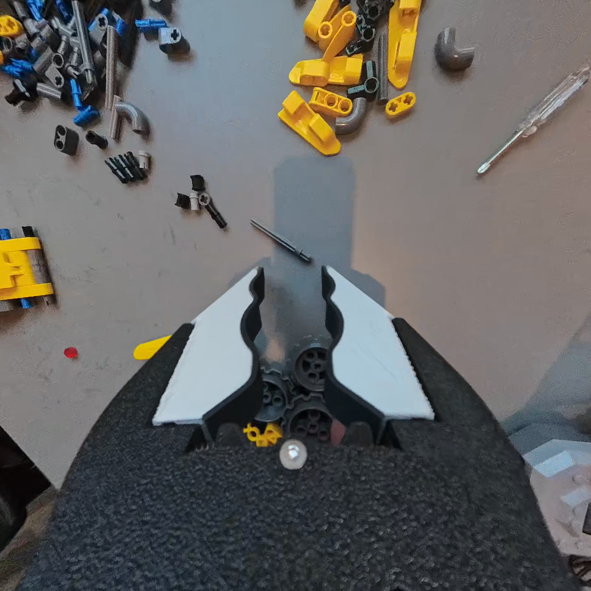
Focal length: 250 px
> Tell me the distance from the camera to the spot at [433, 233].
14.6 centimeters
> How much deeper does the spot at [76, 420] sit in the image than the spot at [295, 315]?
3.5 centimeters
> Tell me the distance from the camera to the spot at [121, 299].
17.6 centimeters
